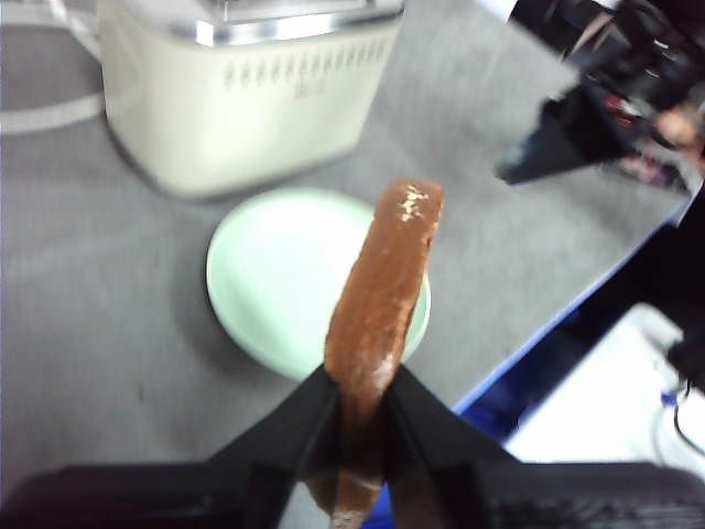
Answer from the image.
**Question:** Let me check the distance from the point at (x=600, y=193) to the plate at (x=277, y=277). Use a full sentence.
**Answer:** The real-world distance between the point at (x=600, y=193) and the plate at (x=277, y=277) is approximately 489mm.

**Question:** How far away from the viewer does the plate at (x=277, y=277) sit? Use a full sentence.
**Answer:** Measured from the camera, the plate at (x=277, y=277) is 441mm away.

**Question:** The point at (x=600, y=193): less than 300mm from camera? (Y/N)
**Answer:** N

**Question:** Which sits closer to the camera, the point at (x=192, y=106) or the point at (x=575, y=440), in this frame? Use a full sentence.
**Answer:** Of the point at (x=192, y=106) and the point at (x=575, y=440), the shallower in depth is the point at (x=192, y=106).

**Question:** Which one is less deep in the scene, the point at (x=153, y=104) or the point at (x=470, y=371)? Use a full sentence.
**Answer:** For the point at (x=153, y=104) versus the point at (x=470, y=371), closer to the camera is the point at (x=153, y=104).

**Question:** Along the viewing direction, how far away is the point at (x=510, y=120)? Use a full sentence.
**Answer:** The point at (x=510, y=120) is at a depth of 740mm.

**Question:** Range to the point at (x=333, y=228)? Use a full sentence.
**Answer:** In this image, the depth of the point at (x=333, y=228) is roughly 491mm.

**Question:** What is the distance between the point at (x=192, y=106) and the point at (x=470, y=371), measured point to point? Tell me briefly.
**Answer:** Straight-line distance, the point at (x=192, y=106) to the point at (x=470, y=371): 324mm.

